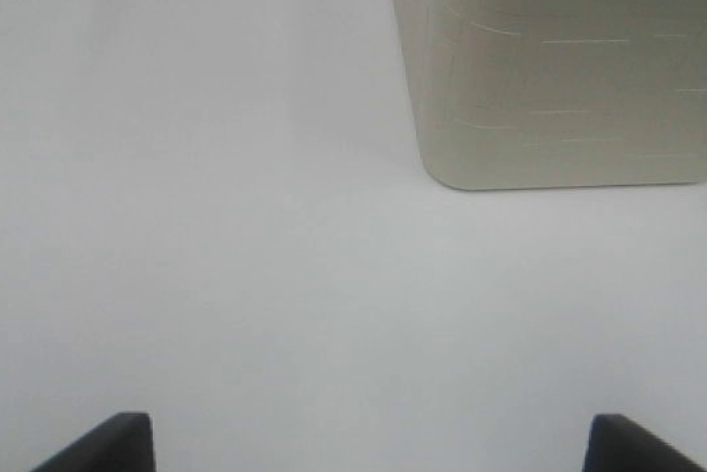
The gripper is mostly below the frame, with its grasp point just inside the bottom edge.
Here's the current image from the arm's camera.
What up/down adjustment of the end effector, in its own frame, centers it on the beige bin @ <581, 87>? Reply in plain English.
To line the gripper up with the beige bin @ <581, 87> in its own frame, it must move 1.8 inches up.

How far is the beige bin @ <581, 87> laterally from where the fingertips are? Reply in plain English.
Measured sideways from the fingers, the position of the beige bin @ <581, 87> is 4.8 inches right.

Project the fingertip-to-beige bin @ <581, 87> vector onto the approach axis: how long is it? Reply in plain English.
Depth-wise, along the approach, the beige bin @ <581, 87> lies in front of the fingers by 10.9 inches.

